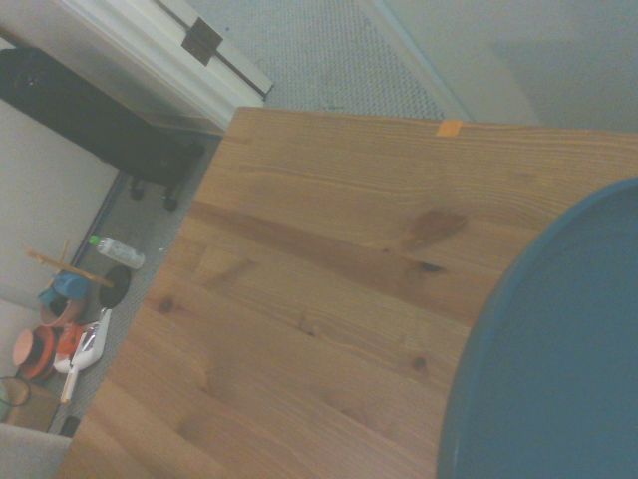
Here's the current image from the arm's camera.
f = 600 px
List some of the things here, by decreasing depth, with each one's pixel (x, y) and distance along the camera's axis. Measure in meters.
- blue cup: [50, 294], 2.072 m
- orange bowl: [43, 367], 2.052 m
- blue cup: [70, 285], 1.973 m
- clear plastic bottle: [110, 247], 1.961 m
- white dustpan: [90, 349], 1.939 m
- wooden stand: [43, 258], 1.882 m
- black suitcase: [32, 81], 1.708 m

